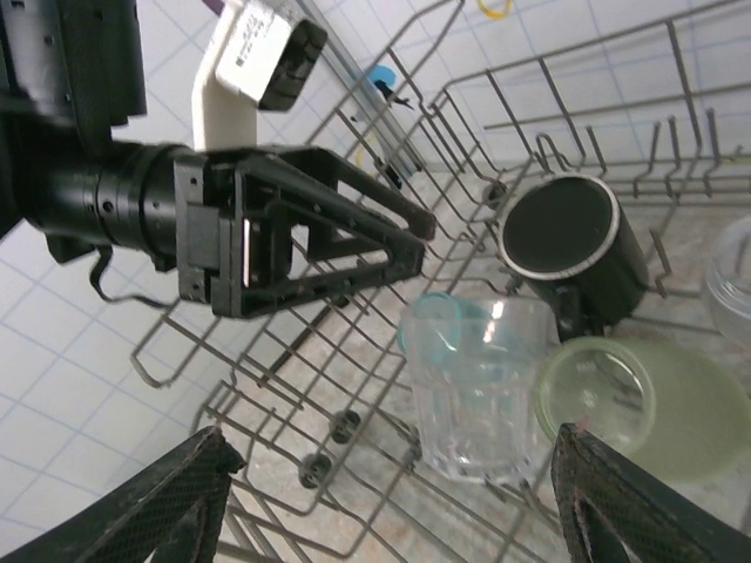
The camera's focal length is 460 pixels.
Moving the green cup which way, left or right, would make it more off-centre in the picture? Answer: right
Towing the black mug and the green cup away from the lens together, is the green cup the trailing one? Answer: yes
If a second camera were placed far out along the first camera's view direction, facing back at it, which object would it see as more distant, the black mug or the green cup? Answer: the green cup
